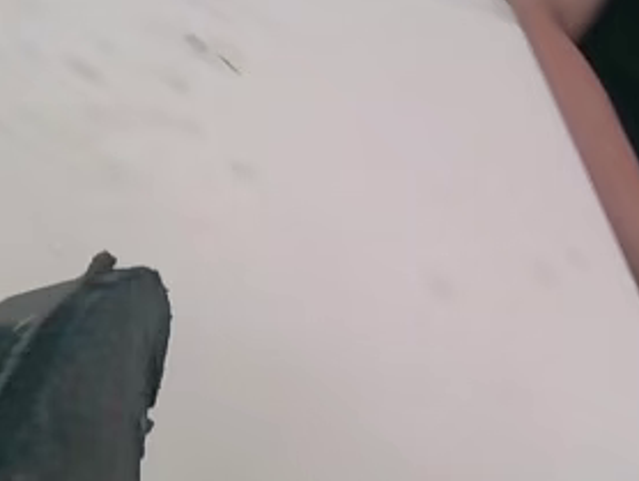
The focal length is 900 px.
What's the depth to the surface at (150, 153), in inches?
It's about 9.8 in away.
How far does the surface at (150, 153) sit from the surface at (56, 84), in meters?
~0.034 m
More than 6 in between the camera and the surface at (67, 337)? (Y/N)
N
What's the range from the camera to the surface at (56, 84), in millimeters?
It's roughly 258 mm from the lens.
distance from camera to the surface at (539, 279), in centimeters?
Around 27.9 cm.
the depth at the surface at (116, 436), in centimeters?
It's about 8.5 cm away.
